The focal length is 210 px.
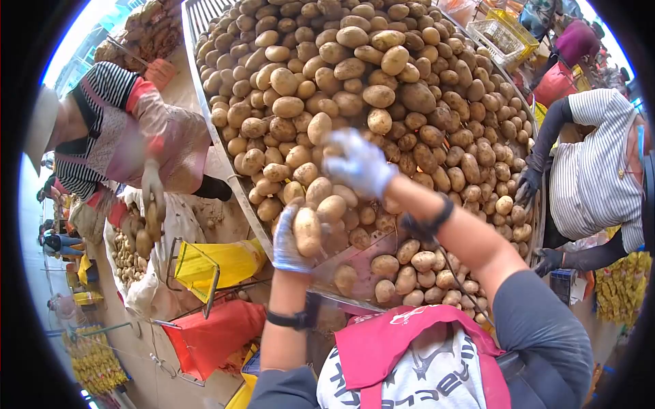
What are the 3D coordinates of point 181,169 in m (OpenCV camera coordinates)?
(-0.749, -0.165, 0.772)

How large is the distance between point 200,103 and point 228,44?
23.1 cm

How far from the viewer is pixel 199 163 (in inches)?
35.64

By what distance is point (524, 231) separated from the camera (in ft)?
1.413

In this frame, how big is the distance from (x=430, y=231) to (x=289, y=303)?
0.827 feet

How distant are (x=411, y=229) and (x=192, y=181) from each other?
41.02 inches

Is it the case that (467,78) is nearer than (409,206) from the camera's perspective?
No

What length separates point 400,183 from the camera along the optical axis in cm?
28.7

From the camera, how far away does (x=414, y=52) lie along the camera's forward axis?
447 mm

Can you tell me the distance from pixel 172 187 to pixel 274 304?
828mm

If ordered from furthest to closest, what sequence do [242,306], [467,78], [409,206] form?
1. [242,306]
2. [467,78]
3. [409,206]

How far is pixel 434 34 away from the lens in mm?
388

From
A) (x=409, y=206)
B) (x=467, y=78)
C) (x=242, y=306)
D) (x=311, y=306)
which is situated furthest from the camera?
(x=242, y=306)

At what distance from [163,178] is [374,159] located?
0.890 m

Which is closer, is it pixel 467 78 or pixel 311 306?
pixel 311 306

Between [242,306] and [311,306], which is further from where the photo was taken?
[242,306]

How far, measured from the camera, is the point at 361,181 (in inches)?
11.62

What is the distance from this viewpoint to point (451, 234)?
0.912 ft

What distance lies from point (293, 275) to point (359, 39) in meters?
0.497

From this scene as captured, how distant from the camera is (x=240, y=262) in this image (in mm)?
912

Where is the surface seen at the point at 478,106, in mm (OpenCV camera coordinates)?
(416, -293, 476)

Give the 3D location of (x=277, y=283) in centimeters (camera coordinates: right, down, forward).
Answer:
(-10.5, 13.2, 32.2)

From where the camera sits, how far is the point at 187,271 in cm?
68.8
